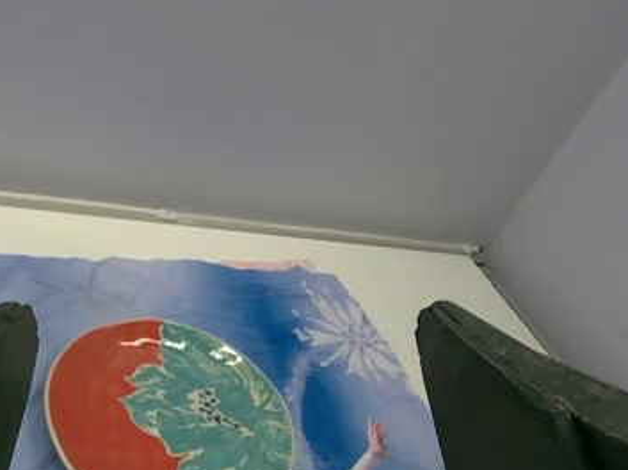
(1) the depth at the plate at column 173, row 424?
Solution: The camera is 57.6 centimeters from the plate at column 173, row 424.
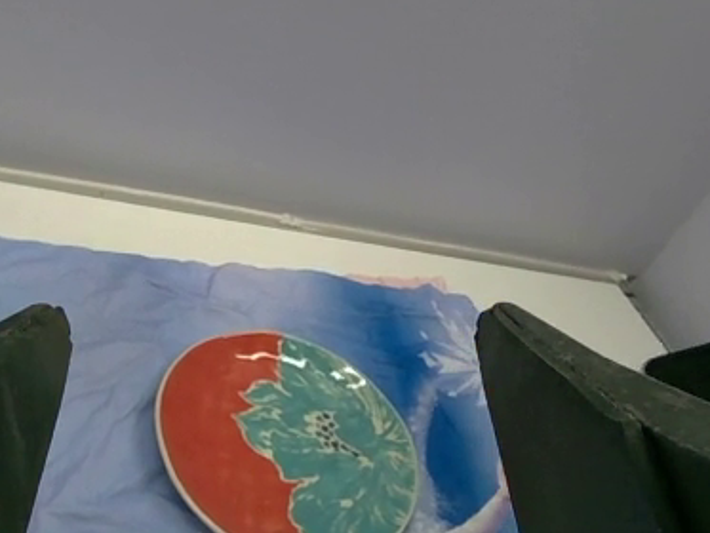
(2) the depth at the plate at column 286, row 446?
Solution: The camera is 58.6 centimeters from the plate at column 286, row 446.
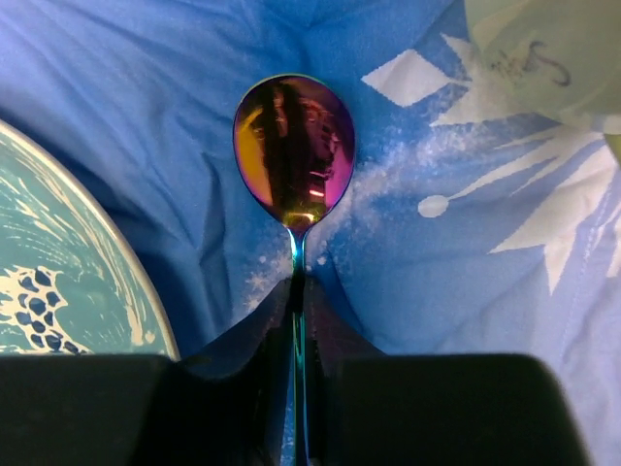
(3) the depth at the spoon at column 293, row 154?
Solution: The camera is 11.5 centimeters from the spoon at column 293, row 154.
